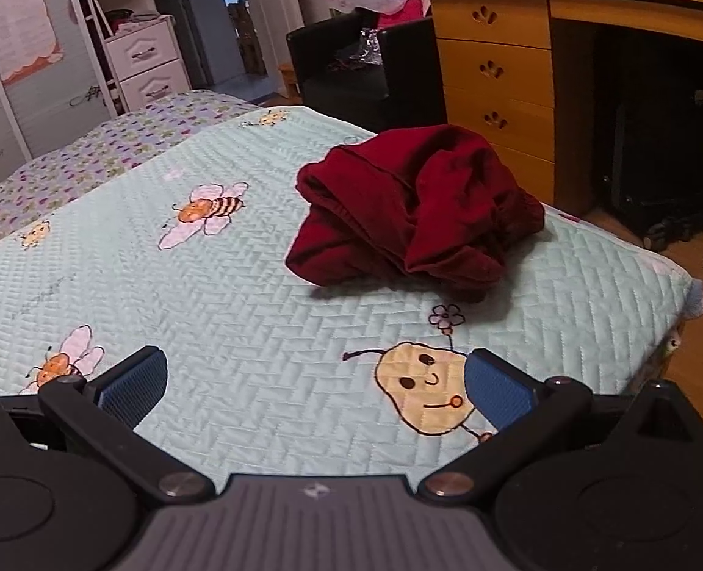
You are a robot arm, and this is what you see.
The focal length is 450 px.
The spot at pixel (398, 10) and the spot at pixel (126, 266): which is further from the camera?
the spot at pixel (398, 10)
I'm wondering how far the spot at pixel (398, 10) is from the spot at pixel (518, 127). Measure in cm.
96.0 cm
Camera-to-spot at pixel (595, 171) range? Measure in cm.
114.2 cm
What depth does the camera see the spot at pixel (57, 199) at? Measure in cm.
86.6 cm
If I'm looking through this camera, how far away is the spot at pixel (518, 127)? Measure in cm.
109.8 cm
What depth would a depth sensor at the camera report for the spot at pixel (285, 502)? Measure in cm.
5.5 cm
Say whether the spot at pixel (544, 185) is located less than 220 cm from the camera that shot this.
yes
